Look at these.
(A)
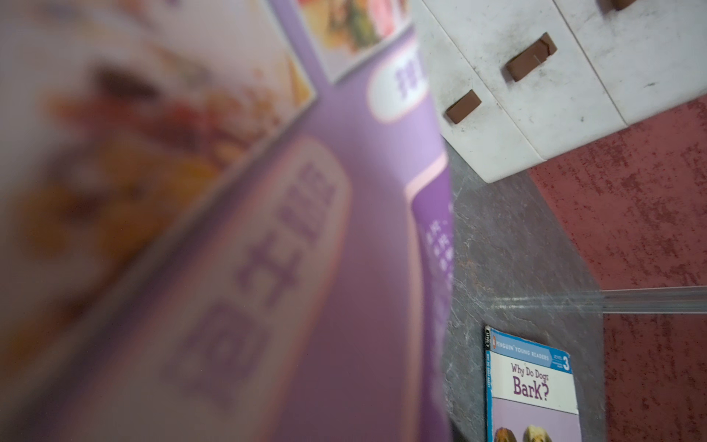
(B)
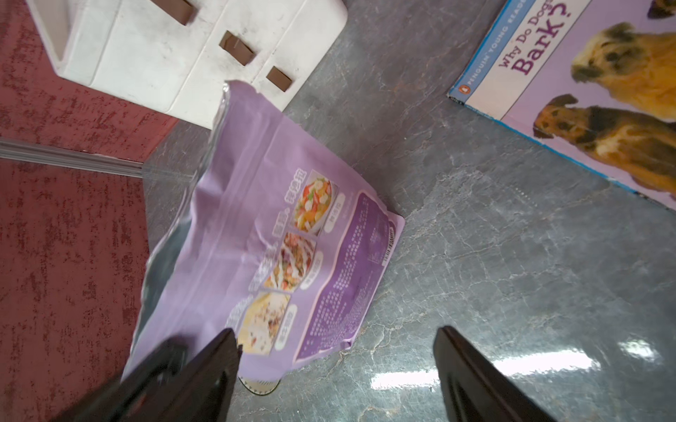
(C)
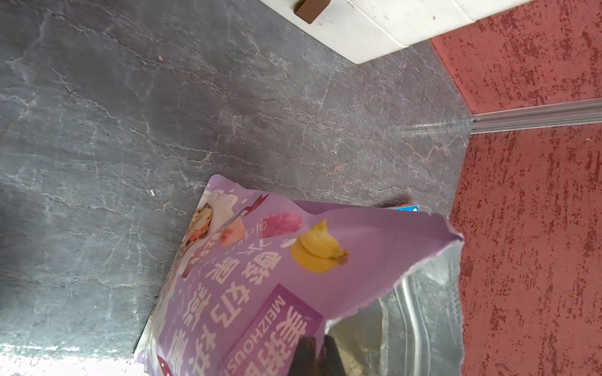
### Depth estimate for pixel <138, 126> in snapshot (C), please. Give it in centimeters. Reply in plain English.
Relative to the camera, pixel <138, 126> in snapshot (C) sits at a depth of 24.2 cm.

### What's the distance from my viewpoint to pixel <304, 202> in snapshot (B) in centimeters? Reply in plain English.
As far as I can tell, pixel <304, 202> in snapshot (B) is 16.3 cm from the camera.

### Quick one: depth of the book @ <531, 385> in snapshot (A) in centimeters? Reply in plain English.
Seen from the camera, the book @ <531, 385> in snapshot (A) lies at a depth of 28.9 cm.

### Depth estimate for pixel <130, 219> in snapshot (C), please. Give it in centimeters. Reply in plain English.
In camera coordinates, pixel <130, 219> in snapshot (C) has a depth of 24.2 cm.

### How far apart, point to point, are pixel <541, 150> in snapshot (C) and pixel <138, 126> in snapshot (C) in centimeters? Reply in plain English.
Pixel <541, 150> in snapshot (C) and pixel <138, 126> in snapshot (C) sit about 72.8 cm from each other.

